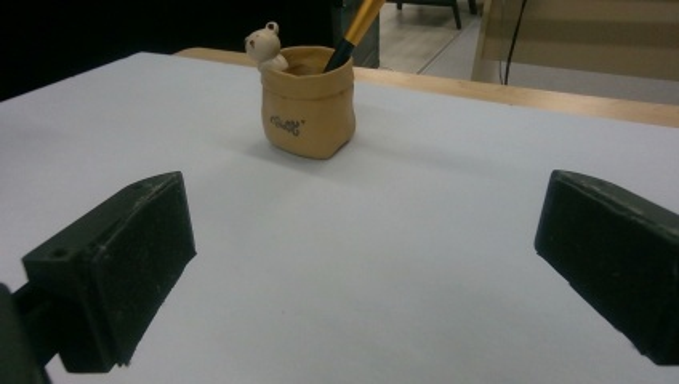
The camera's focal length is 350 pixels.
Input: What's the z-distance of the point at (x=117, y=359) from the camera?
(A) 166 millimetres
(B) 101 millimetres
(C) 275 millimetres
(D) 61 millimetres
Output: D
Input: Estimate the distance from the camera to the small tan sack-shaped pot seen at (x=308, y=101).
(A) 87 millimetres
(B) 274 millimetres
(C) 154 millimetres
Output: B
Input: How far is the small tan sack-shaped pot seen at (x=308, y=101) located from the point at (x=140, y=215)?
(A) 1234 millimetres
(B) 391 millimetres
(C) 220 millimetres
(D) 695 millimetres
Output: C
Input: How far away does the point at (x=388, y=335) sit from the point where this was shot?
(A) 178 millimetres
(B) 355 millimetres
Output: A
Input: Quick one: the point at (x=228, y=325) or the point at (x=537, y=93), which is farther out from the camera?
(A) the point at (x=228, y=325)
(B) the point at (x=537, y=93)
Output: B
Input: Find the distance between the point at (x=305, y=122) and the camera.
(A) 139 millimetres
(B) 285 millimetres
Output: B
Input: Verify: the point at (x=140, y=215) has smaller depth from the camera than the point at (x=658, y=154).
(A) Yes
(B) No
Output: A
